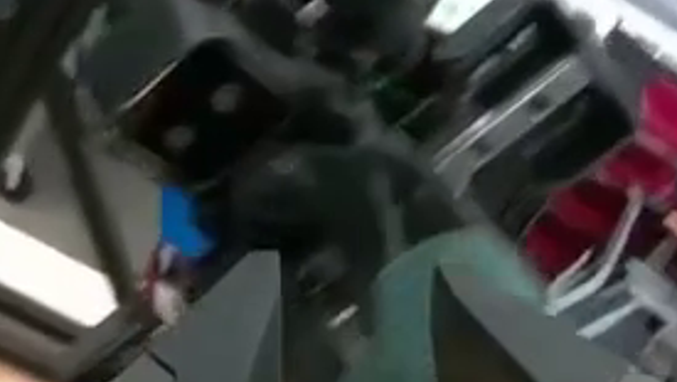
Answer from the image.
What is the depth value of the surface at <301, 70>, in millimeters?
I'd say 229mm.

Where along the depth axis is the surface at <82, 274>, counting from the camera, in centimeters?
I'd say 73.7cm.

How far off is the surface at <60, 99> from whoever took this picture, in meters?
It's roughly 0.529m from the lens.

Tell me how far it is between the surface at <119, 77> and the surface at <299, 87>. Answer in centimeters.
Estimated: 5.0cm.

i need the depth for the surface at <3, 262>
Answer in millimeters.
Approximately 684mm.

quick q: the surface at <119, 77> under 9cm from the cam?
No.

